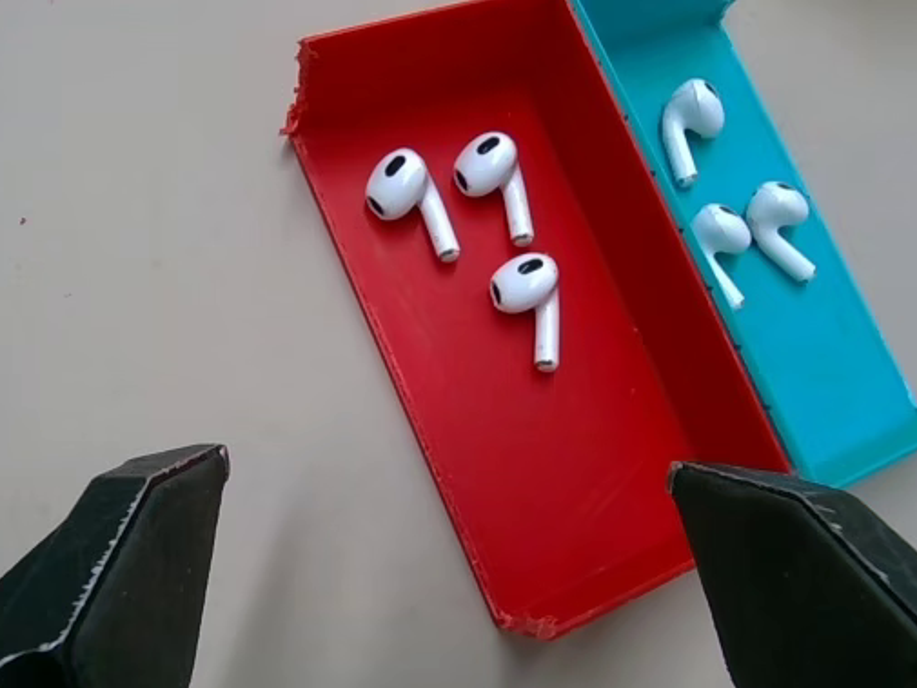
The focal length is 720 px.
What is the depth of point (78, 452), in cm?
16.9
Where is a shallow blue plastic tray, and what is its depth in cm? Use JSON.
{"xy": [839, 403], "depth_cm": 20.9}
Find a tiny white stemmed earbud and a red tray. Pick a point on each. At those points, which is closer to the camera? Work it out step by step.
Tiny white stemmed earbud: pixel (694, 109), depth ≈ 21.1 cm
Red tray: pixel (549, 463), depth ≈ 18.7 cm
Depths: 18.7 < 21.1
Closer to the camera: red tray
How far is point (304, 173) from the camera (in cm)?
19.4
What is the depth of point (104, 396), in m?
0.173
